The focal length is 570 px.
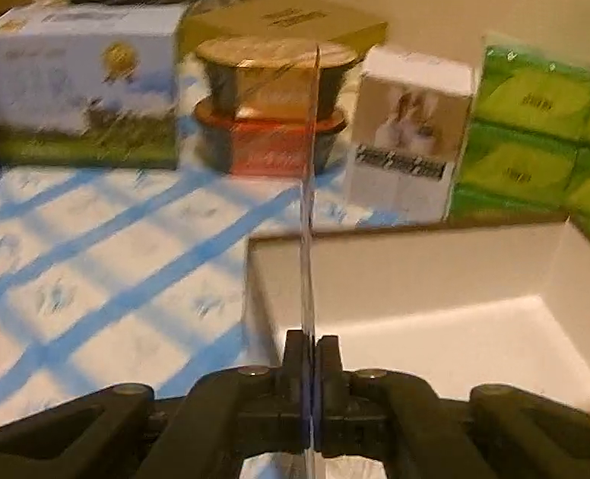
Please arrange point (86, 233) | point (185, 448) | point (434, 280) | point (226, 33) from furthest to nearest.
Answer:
1. point (226, 33)
2. point (86, 233)
3. point (434, 280)
4. point (185, 448)

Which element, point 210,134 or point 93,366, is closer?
point 93,366

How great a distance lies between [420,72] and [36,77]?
49.5 centimetres

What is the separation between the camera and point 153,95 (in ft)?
2.316

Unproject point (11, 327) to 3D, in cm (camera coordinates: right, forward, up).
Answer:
(-28.2, 50.9, -9.0)

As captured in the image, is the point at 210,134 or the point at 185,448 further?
the point at 210,134

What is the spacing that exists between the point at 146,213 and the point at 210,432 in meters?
0.633

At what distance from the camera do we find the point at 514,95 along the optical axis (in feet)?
1.885

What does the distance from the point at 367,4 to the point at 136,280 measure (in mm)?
974

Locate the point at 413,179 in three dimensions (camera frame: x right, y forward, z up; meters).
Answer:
(0.147, 0.695, 0.074)

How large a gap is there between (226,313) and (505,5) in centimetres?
92.9

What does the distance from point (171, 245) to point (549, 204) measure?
1.463ft

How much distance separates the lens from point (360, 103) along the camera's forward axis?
2.165ft

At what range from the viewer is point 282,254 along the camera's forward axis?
1.601ft

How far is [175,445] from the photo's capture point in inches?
3.07

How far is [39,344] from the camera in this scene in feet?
1.633

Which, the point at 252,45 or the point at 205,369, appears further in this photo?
the point at 252,45

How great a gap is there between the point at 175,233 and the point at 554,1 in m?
0.902

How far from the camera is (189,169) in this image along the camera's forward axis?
781 mm

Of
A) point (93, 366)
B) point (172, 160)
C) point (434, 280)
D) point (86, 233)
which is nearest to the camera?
point (93, 366)

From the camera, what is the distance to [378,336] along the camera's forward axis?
0.553 metres

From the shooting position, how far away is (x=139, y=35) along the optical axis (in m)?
0.657

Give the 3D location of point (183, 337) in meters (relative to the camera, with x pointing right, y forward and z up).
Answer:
(-0.107, 0.531, -0.094)
